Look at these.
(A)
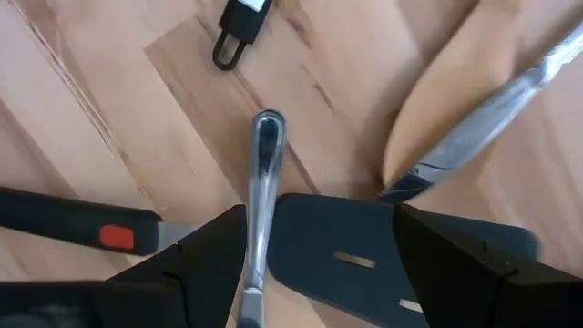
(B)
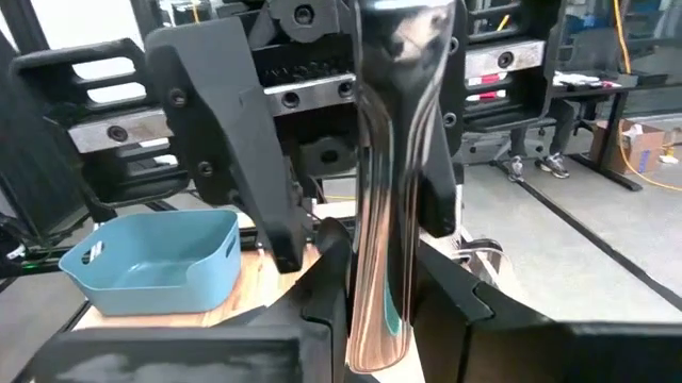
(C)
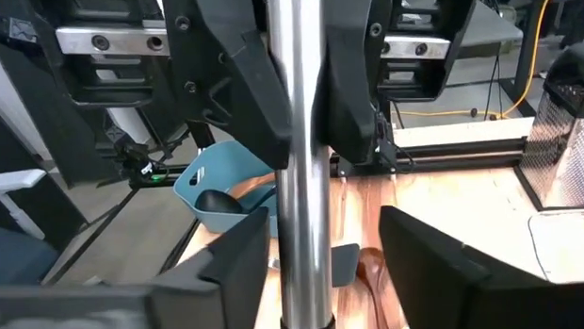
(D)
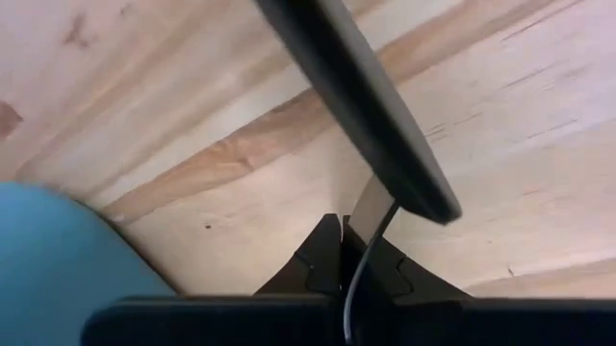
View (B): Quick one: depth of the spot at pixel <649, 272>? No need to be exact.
About 74 inches.
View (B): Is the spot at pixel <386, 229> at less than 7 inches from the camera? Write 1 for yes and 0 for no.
1
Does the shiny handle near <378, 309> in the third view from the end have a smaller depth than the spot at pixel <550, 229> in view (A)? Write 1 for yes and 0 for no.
1
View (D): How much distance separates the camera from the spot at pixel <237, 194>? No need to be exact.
About 5 inches.
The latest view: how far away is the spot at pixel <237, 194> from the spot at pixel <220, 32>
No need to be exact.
About 2 inches.
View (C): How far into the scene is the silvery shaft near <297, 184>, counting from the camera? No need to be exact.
About 4 inches.
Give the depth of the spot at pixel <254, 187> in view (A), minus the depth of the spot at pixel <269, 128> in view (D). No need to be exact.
3 inches.
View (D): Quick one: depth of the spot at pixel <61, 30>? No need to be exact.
About 4 inches.
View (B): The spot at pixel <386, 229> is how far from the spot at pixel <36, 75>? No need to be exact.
About 5 inches.
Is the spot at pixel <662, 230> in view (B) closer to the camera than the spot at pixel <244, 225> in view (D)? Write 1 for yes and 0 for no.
0
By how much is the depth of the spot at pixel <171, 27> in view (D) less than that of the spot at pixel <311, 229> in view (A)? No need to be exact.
4 inches.
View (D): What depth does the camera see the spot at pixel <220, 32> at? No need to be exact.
About 3 inches.
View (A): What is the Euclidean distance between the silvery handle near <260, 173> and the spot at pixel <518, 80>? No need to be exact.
About 6 inches.
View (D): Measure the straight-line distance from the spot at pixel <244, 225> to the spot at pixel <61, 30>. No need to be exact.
About 4 inches.
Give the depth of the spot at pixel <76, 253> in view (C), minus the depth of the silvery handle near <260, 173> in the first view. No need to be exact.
70 inches.
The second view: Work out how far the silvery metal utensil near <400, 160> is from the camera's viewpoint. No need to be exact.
About 3 inches.
